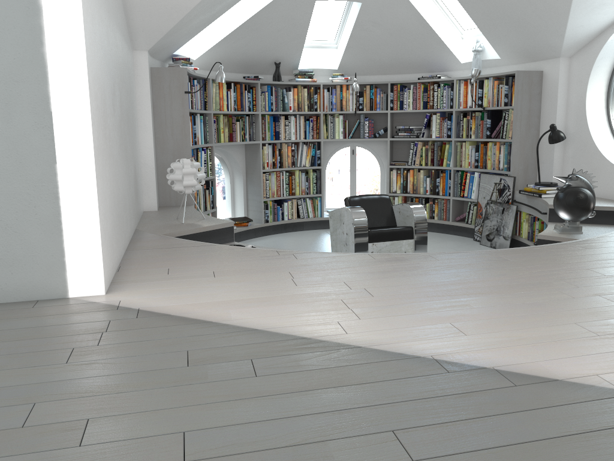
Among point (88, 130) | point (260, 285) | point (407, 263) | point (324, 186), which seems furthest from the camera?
point (324, 186)

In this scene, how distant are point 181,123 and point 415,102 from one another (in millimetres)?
3382

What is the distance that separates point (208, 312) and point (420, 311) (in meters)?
0.91

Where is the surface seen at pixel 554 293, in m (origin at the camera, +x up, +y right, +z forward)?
(-0.37, 1.15, 2.48)

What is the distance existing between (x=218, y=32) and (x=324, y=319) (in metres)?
4.77

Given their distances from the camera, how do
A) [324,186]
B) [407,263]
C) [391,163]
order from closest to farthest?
[407,263] → [391,163] → [324,186]

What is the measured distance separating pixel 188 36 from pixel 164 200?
1.70 m

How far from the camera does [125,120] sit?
388 cm

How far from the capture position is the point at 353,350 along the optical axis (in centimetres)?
188

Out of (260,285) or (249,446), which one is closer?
(249,446)

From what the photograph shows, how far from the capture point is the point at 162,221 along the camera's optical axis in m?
4.53

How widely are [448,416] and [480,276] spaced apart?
4.69ft

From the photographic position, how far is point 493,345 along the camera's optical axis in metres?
1.91

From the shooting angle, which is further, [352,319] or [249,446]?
[352,319]

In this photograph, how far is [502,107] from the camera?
6.27 meters

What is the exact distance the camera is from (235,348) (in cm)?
192

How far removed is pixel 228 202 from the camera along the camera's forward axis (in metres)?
17.9

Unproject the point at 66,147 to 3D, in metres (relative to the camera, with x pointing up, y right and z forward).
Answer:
(0.30, -1.09, 2.41)

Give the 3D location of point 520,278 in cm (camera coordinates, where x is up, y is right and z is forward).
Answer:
(-33, 110, 272)

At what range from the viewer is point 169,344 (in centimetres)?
196

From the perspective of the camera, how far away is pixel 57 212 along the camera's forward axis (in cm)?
245

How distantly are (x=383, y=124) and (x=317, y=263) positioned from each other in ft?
16.4
